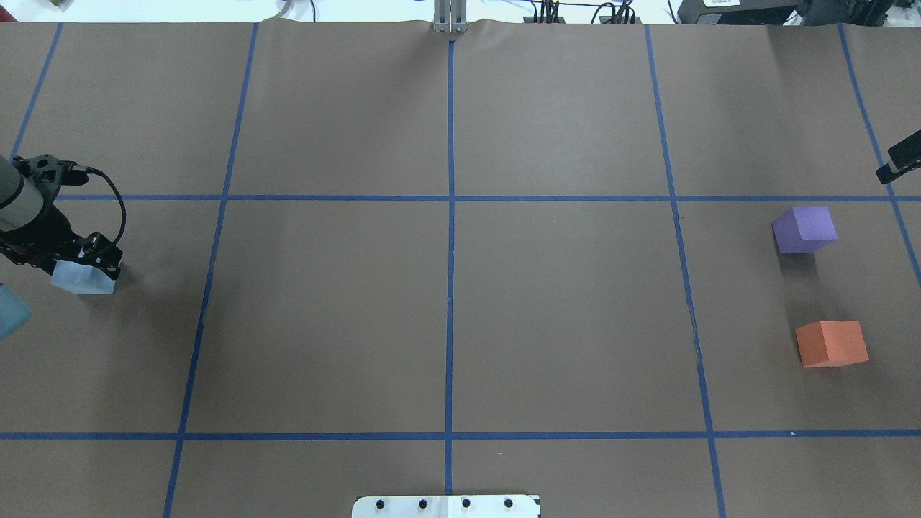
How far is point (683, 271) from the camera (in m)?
0.857
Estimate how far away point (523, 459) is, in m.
0.750
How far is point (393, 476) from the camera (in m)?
0.737
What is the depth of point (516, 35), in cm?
103.3
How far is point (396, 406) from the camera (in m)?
0.770
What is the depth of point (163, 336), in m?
0.807
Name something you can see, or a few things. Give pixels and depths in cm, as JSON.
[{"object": "black equipment box", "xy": [855, 12], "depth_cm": 114.9}, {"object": "purple foam block", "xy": [804, 229], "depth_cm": 81.8}, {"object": "orange foam block", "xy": [821, 344], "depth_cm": 76.4}, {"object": "black background cables", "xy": [550, 8], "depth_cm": 113.1}]
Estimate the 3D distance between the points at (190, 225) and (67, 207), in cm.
22.3
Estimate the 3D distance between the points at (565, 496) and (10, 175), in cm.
83.6
